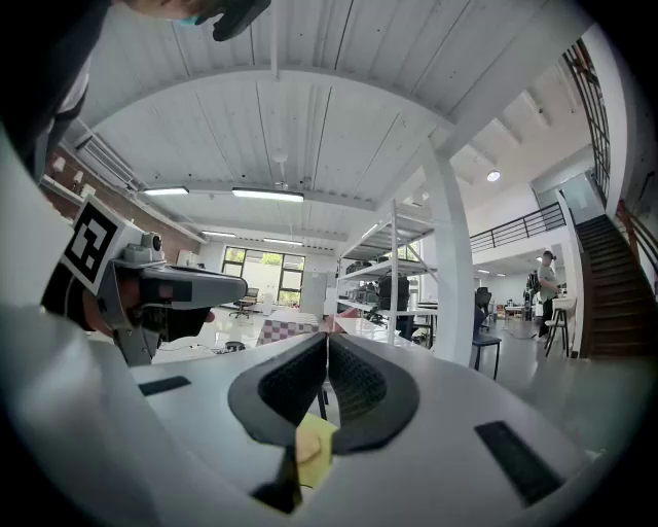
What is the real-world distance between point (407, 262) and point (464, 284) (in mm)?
512

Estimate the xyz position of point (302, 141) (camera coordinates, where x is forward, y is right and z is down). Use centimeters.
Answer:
(166.0, -35.5, -146.1)

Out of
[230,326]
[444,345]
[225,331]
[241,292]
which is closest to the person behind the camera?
[241,292]

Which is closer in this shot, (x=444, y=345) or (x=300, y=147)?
(x=444, y=345)

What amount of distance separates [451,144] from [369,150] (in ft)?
3.199

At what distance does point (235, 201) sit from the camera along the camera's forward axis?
120.09 inches

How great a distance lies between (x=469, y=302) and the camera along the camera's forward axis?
100.4 centimetres

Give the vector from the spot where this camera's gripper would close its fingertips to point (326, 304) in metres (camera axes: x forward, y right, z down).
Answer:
(5.221, -0.160, 1.546)

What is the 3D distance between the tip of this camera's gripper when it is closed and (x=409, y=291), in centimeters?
126.4

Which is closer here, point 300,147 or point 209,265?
point 300,147

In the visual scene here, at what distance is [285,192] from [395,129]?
5.576 feet

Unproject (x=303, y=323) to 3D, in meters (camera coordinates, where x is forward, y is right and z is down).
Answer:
(1.664, -0.309, 0.735)

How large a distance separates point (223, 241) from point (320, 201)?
438.5cm

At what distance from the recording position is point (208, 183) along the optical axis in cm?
232.9

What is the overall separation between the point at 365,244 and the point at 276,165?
179.8 centimetres

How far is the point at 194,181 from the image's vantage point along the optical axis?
7.474 feet

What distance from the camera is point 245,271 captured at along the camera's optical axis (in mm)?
4930

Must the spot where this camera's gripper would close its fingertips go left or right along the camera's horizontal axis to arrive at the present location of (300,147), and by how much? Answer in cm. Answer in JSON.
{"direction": "left", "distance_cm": 38.9}

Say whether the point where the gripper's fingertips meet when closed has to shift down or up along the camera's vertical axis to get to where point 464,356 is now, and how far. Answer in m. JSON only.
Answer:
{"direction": "down", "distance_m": 0.752}

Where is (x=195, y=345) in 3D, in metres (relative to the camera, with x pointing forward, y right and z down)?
(1.769, -2.095, 1.344)

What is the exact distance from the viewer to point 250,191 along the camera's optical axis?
7.019 feet

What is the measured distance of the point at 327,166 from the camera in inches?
81.54

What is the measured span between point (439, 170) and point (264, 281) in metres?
5.268

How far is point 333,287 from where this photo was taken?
17.866 ft

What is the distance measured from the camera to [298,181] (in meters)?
2.444

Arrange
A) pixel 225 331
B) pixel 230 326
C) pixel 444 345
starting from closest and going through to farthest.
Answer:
pixel 444 345
pixel 225 331
pixel 230 326

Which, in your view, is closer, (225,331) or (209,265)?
(225,331)
